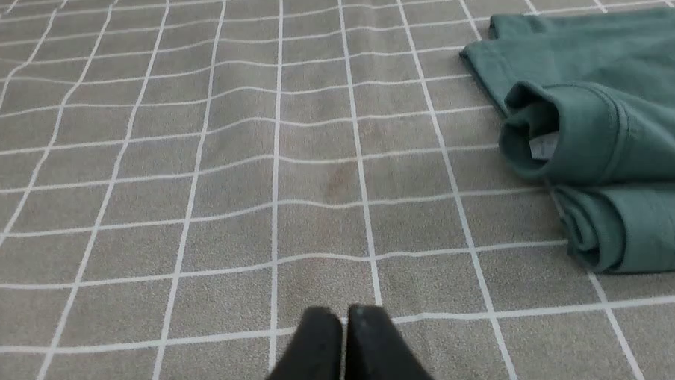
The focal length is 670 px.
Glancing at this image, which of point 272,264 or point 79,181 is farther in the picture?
point 79,181

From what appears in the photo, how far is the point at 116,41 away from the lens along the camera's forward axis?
52.7 cm

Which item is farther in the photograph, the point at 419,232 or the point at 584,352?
the point at 419,232

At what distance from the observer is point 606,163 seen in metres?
0.299

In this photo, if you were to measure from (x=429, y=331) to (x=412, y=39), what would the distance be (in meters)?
0.266

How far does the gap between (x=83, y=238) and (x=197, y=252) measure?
0.065 meters

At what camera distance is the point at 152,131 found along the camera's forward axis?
0.423 m

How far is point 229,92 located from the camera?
44.6cm

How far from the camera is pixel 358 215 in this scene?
347 mm

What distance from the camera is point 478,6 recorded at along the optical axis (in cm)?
52.2

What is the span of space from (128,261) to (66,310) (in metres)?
0.037

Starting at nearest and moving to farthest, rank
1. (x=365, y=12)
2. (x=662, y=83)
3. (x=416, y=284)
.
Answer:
1. (x=416, y=284)
2. (x=662, y=83)
3. (x=365, y=12)

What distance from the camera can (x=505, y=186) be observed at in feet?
1.164

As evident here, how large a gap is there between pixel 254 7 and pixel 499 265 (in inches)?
13.32

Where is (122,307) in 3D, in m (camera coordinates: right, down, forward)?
(-0.099, 0.054, 0.310)

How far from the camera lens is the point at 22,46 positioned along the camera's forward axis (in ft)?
1.743

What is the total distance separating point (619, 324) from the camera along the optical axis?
11.14 inches

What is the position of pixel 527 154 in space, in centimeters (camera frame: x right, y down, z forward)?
(9.5, -1.8, 34.0)

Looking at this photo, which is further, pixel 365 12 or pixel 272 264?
pixel 365 12

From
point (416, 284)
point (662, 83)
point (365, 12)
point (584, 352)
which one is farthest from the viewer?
point (365, 12)

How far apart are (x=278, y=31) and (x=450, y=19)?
0.429ft

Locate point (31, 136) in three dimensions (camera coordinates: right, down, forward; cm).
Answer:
(-19.5, -3.4, 42.9)

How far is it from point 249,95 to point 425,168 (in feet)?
0.442
